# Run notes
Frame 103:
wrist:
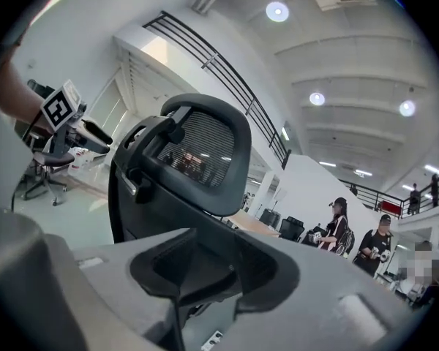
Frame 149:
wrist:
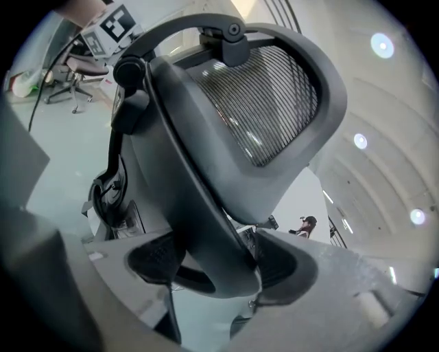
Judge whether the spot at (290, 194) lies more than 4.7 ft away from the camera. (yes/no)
Yes
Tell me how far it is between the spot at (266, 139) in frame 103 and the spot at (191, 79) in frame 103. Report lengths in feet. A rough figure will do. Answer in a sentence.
A straight line from the spot at (266, 139) in frame 103 to the spot at (191, 79) in frame 103 would be 9 ft long.
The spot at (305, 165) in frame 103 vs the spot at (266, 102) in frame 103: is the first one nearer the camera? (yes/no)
No
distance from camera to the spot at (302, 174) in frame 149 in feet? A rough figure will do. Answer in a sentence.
The camera sees the spot at (302, 174) in frame 149 at a depth of 12 ft.
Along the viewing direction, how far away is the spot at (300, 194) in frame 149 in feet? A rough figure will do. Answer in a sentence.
The range from the camera to the spot at (300, 194) in frame 149 is 11 ft.
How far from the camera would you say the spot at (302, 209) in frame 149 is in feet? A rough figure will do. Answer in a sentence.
Relative to the camera, the spot at (302, 209) in frame 149 sits at a depth of 10 ft.
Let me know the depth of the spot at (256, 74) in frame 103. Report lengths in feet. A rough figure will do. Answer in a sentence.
Seen from the camera, the spot at (256, 74) in frame 103 lies at a depth of 8 ft.
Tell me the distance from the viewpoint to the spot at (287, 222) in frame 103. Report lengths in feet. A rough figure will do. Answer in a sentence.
The camera's distance to the spot at (287, 222) in frame 103 comes out to 9 ft.
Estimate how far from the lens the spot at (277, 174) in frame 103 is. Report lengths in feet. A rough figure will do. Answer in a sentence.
The range from the camera to the spot at (277, 174) in frame 103 is 13 ft.
